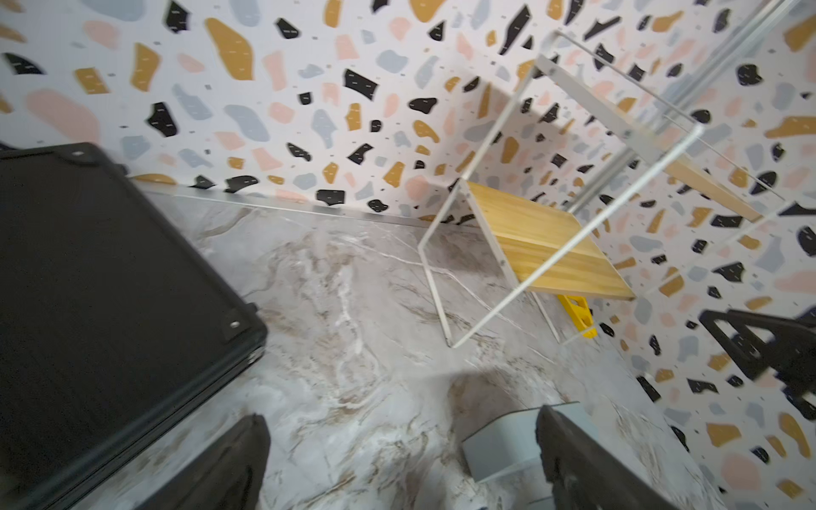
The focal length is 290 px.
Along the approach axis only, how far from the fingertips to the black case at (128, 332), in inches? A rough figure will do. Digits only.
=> 5
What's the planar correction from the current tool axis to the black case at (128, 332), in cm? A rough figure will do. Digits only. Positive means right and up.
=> -23, -6
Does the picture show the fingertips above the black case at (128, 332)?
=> no
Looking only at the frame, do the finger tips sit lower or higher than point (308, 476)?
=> higher
